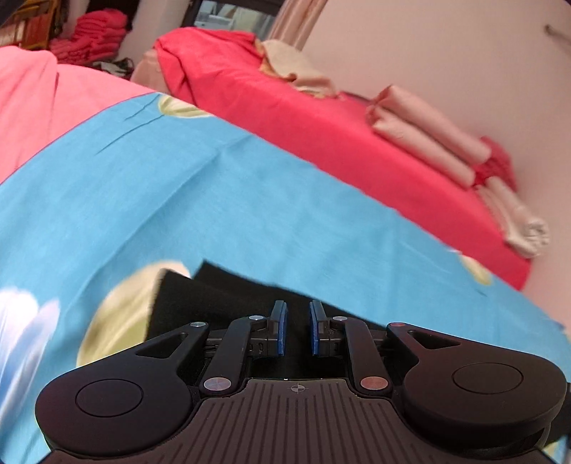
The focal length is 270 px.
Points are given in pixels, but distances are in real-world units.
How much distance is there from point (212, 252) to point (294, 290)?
8.3 centimetres

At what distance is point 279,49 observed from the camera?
2.808 ft

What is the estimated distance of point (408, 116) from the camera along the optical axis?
78.3 cm

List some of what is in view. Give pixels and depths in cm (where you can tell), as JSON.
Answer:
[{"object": "red cover", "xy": [321, 121], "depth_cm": 73.6}, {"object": "pale towel roll", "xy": [525, 228]}, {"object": "pink blanket", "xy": [43, 96]}, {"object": "blue sheet", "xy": [228, 199], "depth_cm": 27.5}, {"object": "black pants", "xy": [213, 289]}, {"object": "tan cloth", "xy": [303, 71], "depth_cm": 87.0}]

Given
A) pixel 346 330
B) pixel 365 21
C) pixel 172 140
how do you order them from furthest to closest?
pixel 365 21 > pixel 172 140 > pixel 346 330

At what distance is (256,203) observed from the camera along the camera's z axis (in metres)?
0.29

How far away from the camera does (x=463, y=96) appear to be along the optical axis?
1062 millimetres

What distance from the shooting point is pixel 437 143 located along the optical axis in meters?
0.83

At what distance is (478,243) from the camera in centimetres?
81.3

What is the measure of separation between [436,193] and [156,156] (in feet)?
2.64

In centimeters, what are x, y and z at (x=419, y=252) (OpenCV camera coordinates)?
(18.4, 1.6, 36.7)

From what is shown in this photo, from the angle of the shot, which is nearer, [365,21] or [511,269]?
[511,269]

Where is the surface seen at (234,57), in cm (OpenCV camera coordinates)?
(-22.1, -66.9, 77.8)

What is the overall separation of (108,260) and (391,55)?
145.6 centimetres

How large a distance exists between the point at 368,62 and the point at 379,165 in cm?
78.2

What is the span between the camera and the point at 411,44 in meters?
0.98

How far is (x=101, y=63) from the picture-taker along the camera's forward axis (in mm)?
1099

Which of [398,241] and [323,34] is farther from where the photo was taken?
[323,34]
